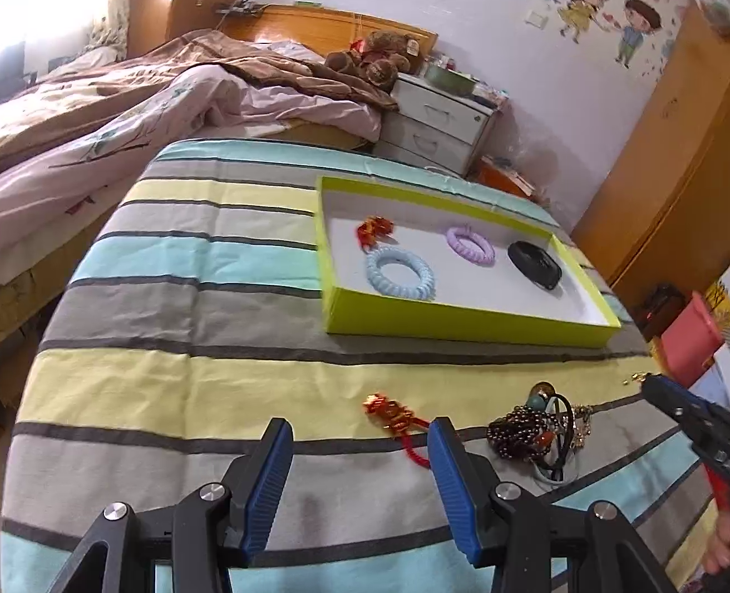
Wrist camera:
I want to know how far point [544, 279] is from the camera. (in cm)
It's roughly 31.4 centimetres from the lens.
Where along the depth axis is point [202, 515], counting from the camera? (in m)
Maybe 0.060 metres.
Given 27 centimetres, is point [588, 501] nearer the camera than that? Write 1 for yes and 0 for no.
1
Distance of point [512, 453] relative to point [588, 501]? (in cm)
Around 7.5 centimetres.
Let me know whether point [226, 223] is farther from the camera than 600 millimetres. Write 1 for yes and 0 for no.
0
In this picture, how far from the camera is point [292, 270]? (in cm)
I'd estimate 23.0 centimetres.
